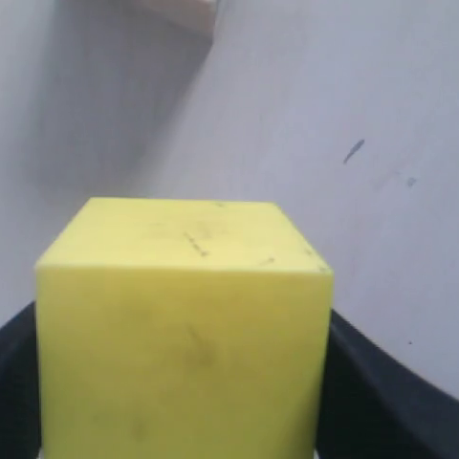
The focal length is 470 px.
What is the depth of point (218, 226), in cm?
11.1
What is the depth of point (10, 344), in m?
0.086
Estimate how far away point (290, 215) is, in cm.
24.1
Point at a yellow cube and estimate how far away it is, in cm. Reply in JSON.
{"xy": [185, 310], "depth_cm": 8.6}
